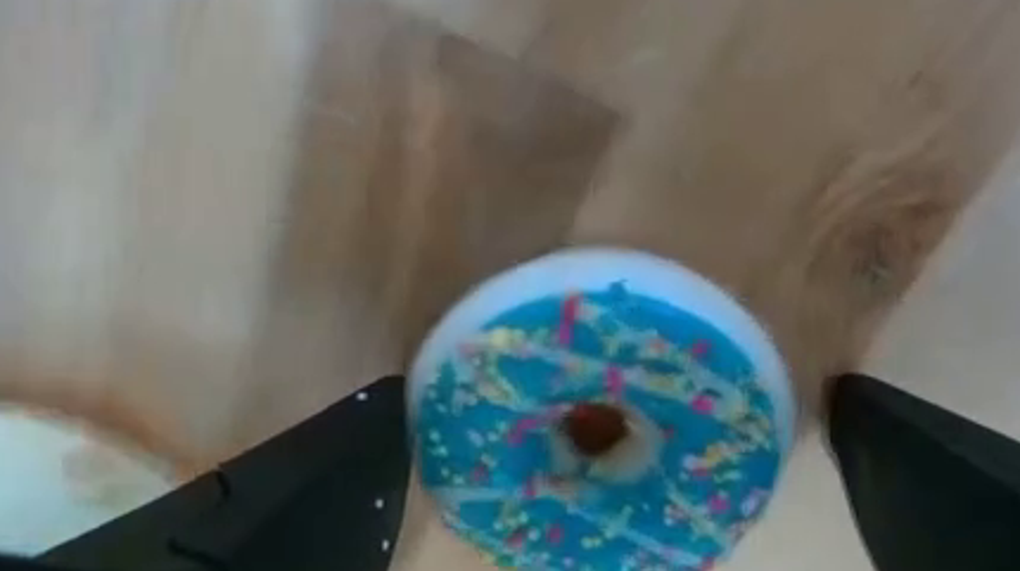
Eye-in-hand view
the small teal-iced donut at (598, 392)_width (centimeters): 4
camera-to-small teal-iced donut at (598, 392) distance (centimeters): 9
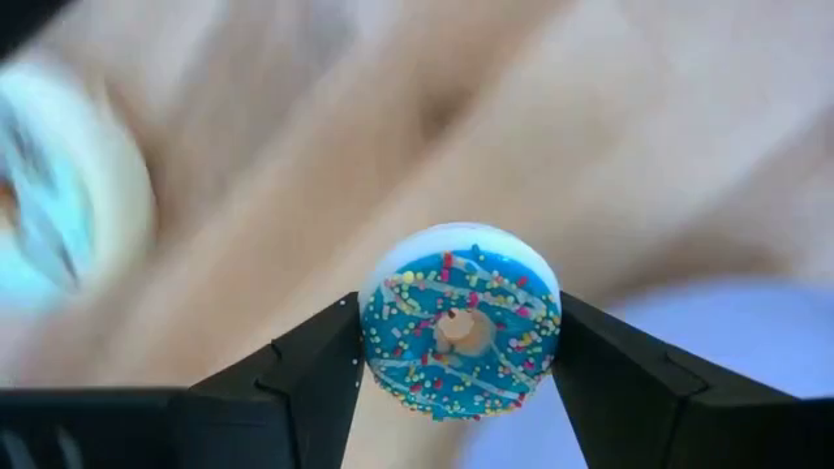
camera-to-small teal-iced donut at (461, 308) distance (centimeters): 9
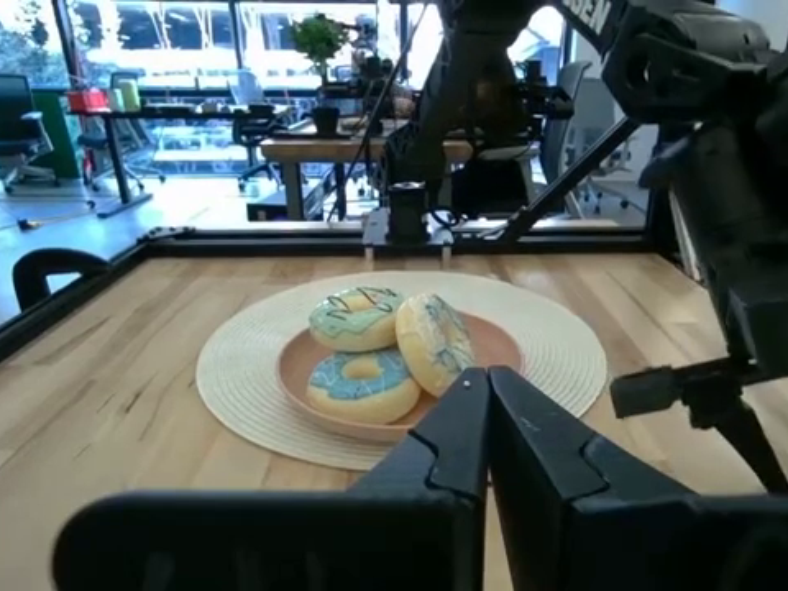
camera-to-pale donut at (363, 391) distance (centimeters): 37
